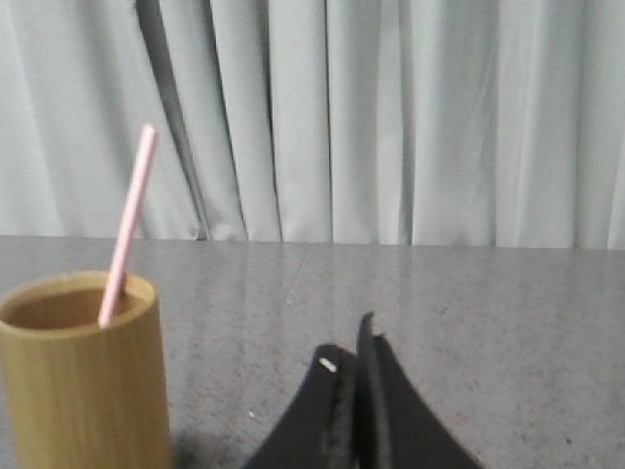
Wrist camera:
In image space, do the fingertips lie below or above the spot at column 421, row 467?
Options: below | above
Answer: above
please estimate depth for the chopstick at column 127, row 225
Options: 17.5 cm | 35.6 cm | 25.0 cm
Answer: 35.6 cm
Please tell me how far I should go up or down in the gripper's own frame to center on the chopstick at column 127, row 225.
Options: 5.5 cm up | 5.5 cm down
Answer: 5.5 cm down
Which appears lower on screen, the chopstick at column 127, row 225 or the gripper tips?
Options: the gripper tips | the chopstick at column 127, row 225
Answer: the gripper tips
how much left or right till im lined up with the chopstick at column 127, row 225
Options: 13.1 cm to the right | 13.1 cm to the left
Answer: 13.1 cm to the left
